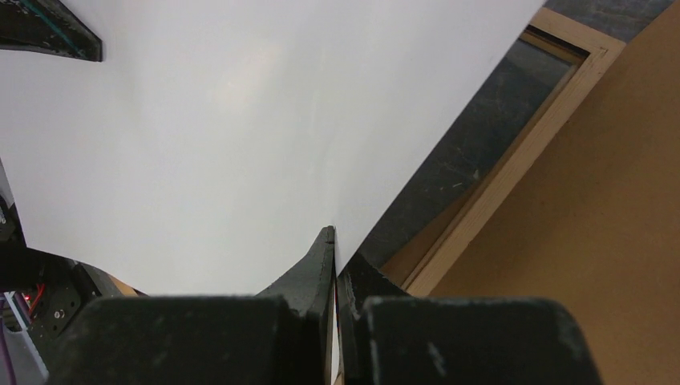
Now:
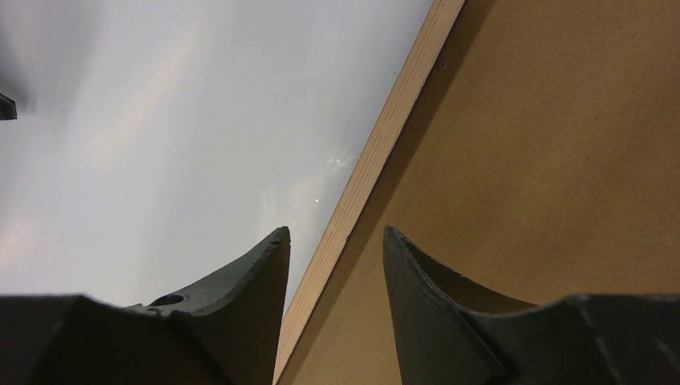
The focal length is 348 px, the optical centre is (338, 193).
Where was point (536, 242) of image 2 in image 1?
[634, 279]
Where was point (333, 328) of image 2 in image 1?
hidden
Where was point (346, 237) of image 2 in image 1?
[468, 243]
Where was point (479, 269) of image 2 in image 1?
[577, 293]
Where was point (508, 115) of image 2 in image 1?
[620, 168]
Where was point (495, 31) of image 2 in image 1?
[617, 101]
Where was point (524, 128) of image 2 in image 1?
[634, 182]
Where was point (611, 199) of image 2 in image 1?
out of view
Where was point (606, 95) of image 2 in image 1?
out of view
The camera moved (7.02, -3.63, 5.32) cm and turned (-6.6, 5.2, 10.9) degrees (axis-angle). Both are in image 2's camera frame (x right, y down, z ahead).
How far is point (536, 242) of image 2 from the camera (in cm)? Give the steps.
In image 1: (634, 279)
Lens distortion: small
Without the rotation = (634, 279) rotated by (6.6, -5.2, -10.9) degrees = (587, 184)
Disparity in y = 184 - 242 = -58 px
Pixels from centre = 184 - 193 = -9 px
Depth = (focal length * move down - pixels from centre * move ahead) / disparity = (348 * (-3.63) - (-9) * 5.32) / (-58) = (-1263.24 - (-47.88)) / (-58) = -1215.36 / (-58) = 21.0 cm
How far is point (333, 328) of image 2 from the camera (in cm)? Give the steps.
In image 1: hidden, so can't triangulate
Estimated depth ~ 24.6 cm
